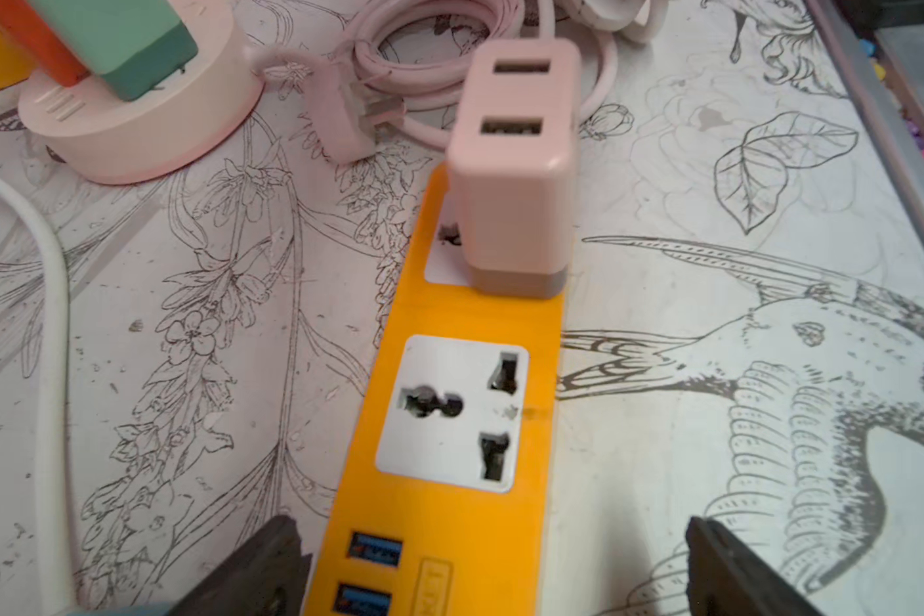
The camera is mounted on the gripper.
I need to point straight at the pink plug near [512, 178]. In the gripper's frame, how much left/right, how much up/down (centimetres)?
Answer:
0.3 centimetres right and 6.2 centimetres up
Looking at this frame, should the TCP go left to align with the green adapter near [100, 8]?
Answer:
Yes
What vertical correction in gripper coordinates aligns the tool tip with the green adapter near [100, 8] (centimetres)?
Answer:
10.3 centimetres up
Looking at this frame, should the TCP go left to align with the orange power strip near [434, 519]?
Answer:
Yes
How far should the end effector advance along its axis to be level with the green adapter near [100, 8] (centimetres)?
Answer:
13.7 centimetres
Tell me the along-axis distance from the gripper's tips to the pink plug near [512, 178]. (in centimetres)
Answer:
4.6 centimetres
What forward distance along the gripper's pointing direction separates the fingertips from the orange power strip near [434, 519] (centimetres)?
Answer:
1.5 centimetres
